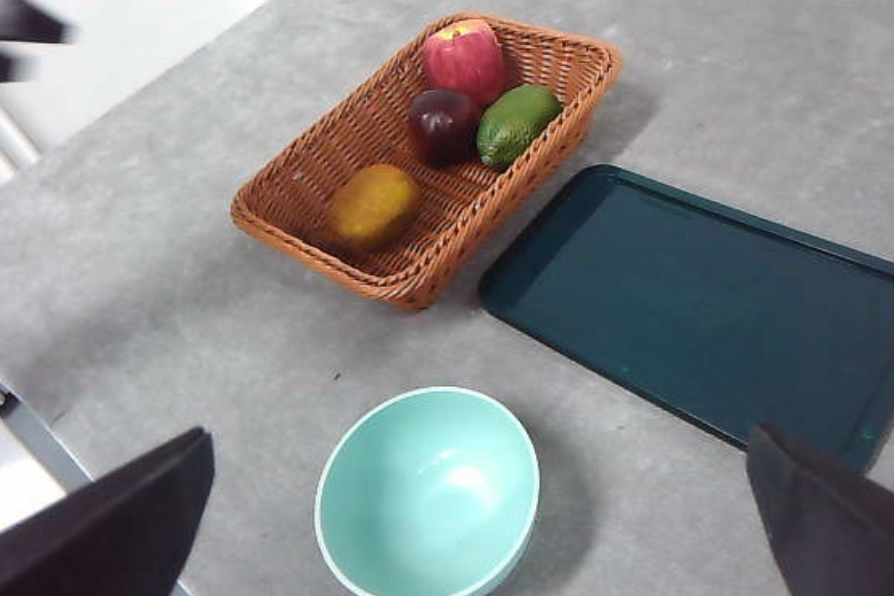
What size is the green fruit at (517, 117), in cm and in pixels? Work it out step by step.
Real size: about 7.3 cm
Edges: (480, 155), (546, 89)
Size in the image = sqrt((546 - 480)^2 + (155 - 89)^2) = 93 px
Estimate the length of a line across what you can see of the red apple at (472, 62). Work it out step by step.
Real size: about 6.6 cm
Edges: (424, 62), (503, 62)
Size in the image = 503 - 424 = 79 px
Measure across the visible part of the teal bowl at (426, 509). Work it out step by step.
Real size: about 12.0 cm
Edges: (316, 498), (537, 498)
Size in the image = 537 - 316 = 221 px
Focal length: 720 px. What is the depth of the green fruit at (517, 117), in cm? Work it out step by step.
Distance = focal length * real size / size in the image = 720 * 7.3 / 93 = 56.5 cm
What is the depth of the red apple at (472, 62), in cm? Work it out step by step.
Distance = focal length * real size / size in the image = 720 * 6.6 / 79 = 60.2 cm
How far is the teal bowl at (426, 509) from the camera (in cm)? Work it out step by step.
Distance = focal length * real size / size in the image = 720 * 12.0 / 221 = 39.1 cm
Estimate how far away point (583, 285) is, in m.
0.51
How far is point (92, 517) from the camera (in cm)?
9.1
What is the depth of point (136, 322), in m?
0.58
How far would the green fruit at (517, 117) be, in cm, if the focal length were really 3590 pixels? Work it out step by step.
Distance = focal length * real size / size in the image = 3590 * 7.3 / 93 = 281.8 cm
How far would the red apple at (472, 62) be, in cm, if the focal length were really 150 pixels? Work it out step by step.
Distance = focal length * real size / size in the image = 150 * 6.6 / 79 = 12.5 cm
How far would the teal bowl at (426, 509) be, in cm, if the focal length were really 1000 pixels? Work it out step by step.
Distance = focal length * real size / size in the image = 1000 * 12.0 / 221 = 54.3 cm
